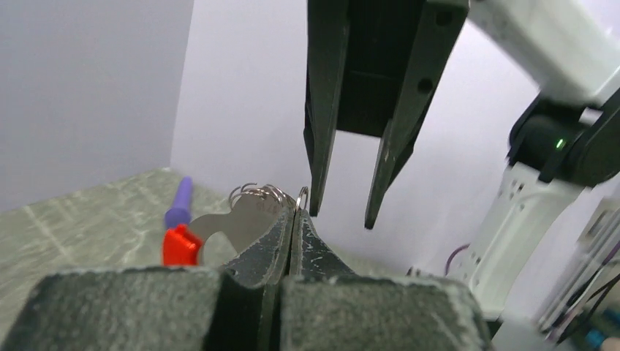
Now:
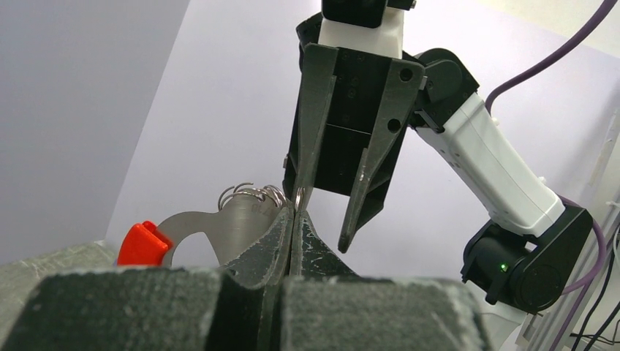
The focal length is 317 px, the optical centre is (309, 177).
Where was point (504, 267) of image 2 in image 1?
[562, 142]
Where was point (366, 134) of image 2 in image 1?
moved
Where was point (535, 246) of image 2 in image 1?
[599, 115]
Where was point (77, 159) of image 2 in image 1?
[132, 90]
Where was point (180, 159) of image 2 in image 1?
[223, 83]
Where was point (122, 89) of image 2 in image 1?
[159, 16]
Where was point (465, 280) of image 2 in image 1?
[513, 163]
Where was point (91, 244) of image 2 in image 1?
[159, 170]
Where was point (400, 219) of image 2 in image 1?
[449, 120]
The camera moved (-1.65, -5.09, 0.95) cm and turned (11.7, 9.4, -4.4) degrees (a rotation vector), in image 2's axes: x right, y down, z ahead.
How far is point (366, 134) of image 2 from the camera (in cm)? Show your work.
In image 1: it moved, so can't triangulate
Depth by eye ≈ 22.0 cm
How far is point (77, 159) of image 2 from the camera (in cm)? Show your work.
In image 1: (132, 90)
Lens distortion: small
Corrected for the turn = (132, 90) rotated by (-11.7, -9.4, 4.4) degrees = (71, 135)
Disparity in y = 135 − 159 = -24 px
Pixels from centre = 135 − 177 = -42 px
Depth = (focal length × move down − pixels from centre × move ahead) ÷ disparity = (317 × (-5.09) − (-42) × 0.95) ÷ (-24) = (-1613.53 − (-39.9)) ÷ (-24) = -1573.63 ÷ (-24) = 65.6 cm
